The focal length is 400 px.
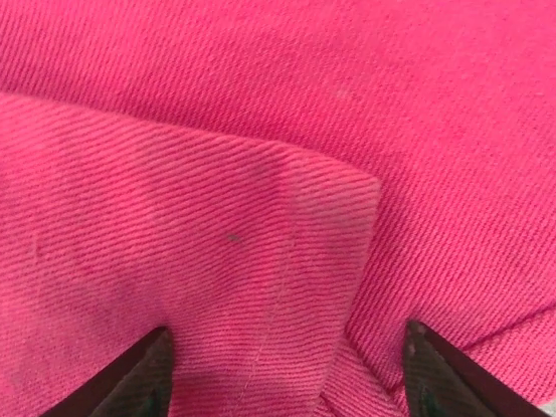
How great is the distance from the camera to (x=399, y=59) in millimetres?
81

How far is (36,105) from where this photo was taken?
86 millimetres

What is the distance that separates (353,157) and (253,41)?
1.27 inches

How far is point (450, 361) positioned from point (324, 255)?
0.102 feet

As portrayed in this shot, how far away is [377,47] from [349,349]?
0.067 metres

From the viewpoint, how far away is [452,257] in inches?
3.40

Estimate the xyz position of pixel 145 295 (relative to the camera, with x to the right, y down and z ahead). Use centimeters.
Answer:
(-2.9, 1.9, 8.8)

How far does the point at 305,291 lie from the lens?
86 mm

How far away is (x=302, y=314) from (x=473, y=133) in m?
0.053

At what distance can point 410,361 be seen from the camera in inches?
3.46

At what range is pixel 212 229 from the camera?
0.278ft

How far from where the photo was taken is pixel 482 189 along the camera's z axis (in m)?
0.085

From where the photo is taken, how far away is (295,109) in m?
0.085

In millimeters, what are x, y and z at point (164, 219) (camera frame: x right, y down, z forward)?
(-24, 2, 84)

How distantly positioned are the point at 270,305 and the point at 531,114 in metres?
0.071

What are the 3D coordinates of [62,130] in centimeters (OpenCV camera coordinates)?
(-4.7, -1.7, 8.5)

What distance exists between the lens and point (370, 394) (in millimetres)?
92

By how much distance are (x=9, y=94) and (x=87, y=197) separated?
0.096ft
